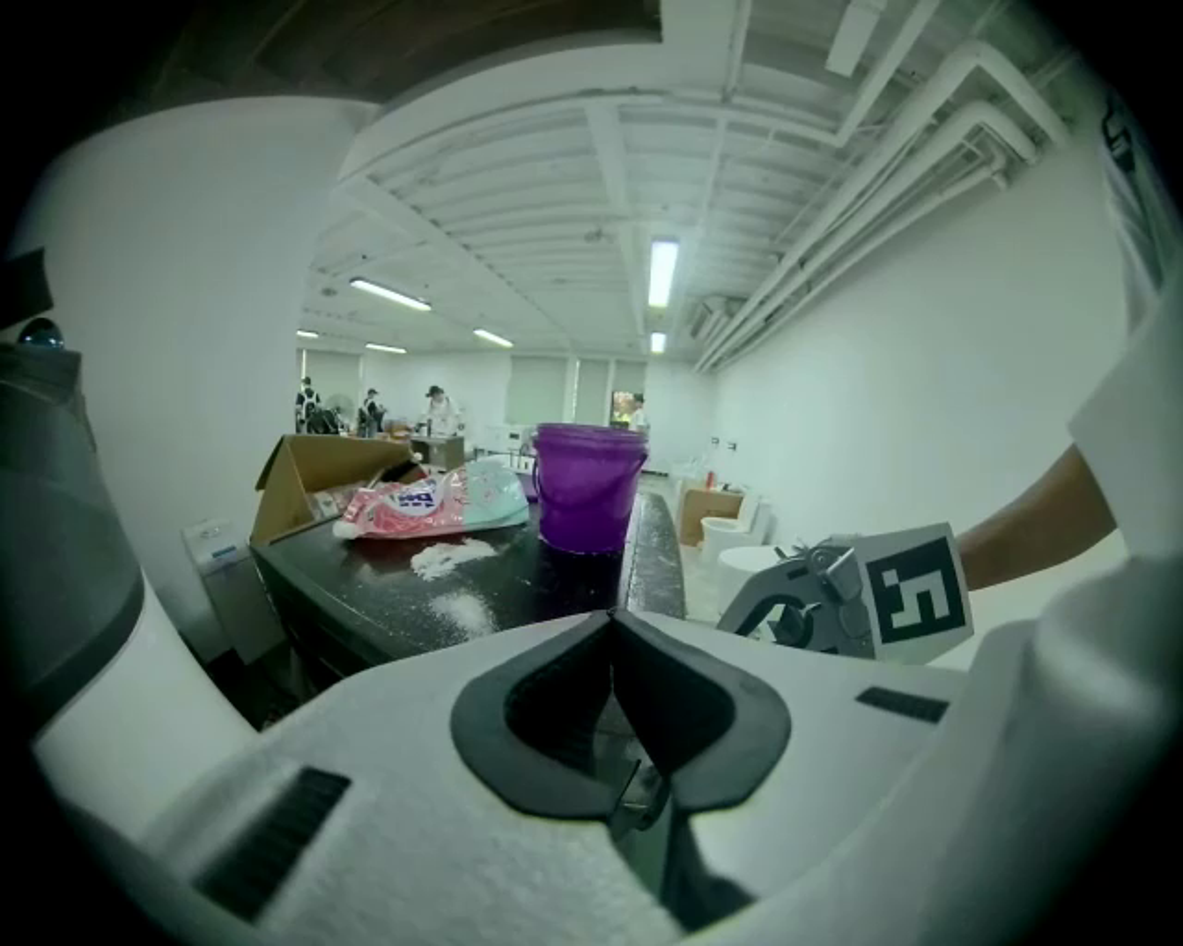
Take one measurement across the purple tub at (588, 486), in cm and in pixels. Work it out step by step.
True span ≈ 13.8 cm
Edges: (535, 489), (636, 489)
Span in pixels = 636 − 535 = 101 px
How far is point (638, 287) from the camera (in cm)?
258.9
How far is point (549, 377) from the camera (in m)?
4.82
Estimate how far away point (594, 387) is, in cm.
473.4
